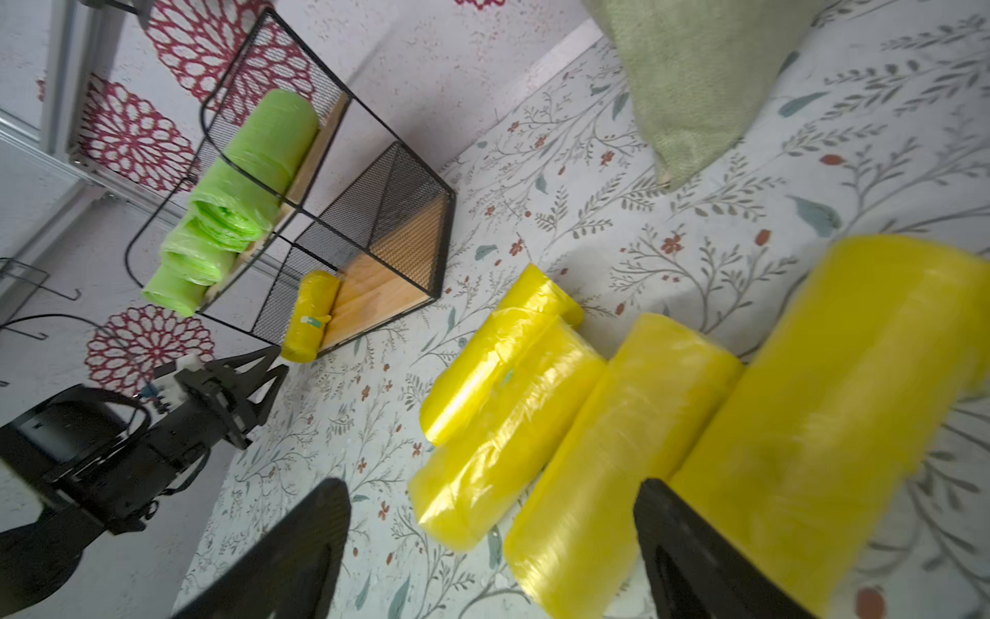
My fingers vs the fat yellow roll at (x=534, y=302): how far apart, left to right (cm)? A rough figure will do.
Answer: It's 3 centimeters right.
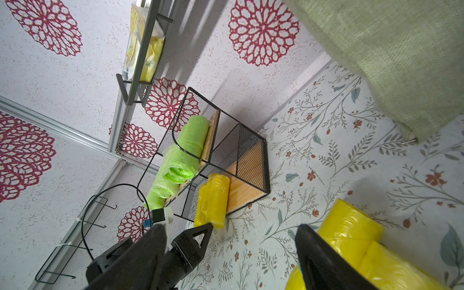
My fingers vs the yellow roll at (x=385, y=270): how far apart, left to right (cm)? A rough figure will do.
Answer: It's 13 centimeters right.
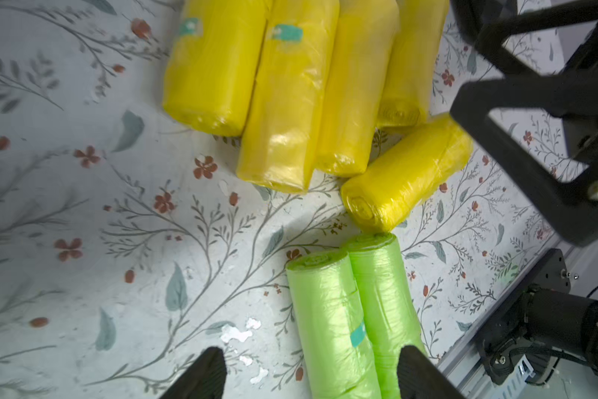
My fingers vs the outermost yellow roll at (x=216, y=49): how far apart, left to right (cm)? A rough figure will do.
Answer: It's 6 centimeters left.
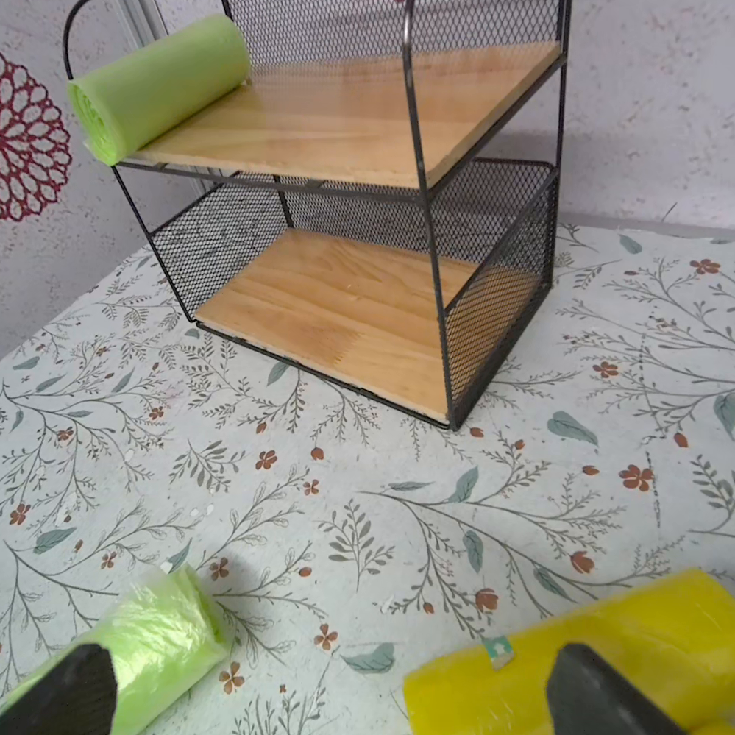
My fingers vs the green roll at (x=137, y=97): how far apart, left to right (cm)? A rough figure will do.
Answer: It's 14 centimeters left.
